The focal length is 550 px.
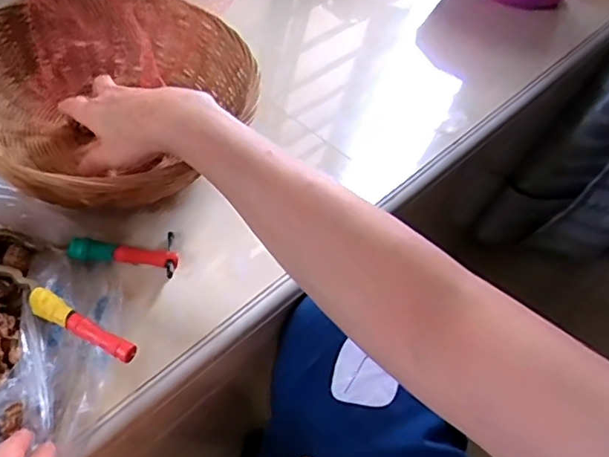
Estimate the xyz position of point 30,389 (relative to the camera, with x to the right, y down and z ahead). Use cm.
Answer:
(-17.8, 10.4, 32.0)

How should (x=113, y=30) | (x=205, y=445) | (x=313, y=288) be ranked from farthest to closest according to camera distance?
(x=205, y=445), (x=113, y=30), (x=313, y=288)

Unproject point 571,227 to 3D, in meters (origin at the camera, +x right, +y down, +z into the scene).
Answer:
(0.522, 0.008, 1.248)

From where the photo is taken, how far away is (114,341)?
1.107ft

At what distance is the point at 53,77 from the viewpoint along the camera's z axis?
54.5cm

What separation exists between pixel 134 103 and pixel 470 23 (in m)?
0.73

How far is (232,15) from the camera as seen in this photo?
4.934 ft

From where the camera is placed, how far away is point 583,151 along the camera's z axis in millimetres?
1111

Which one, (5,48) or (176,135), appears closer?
(176,135)

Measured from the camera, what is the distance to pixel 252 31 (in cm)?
155.6

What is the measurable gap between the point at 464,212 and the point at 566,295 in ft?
1.11

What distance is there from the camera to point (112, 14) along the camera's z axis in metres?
0.55

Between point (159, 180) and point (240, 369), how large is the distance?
505mm

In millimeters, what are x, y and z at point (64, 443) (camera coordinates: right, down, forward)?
(-150, 135, 310)

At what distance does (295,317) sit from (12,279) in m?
0.23

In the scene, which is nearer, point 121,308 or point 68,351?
point 68,351

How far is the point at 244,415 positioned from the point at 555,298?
889mm

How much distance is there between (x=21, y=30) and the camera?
50.9 centimetres

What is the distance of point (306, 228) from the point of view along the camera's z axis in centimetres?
35.3

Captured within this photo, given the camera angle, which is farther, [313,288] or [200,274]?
[200,274]

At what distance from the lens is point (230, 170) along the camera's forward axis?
369mm

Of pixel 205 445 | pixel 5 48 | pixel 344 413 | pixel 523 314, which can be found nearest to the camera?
pixel 523 314

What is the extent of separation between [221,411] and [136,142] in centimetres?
55.9
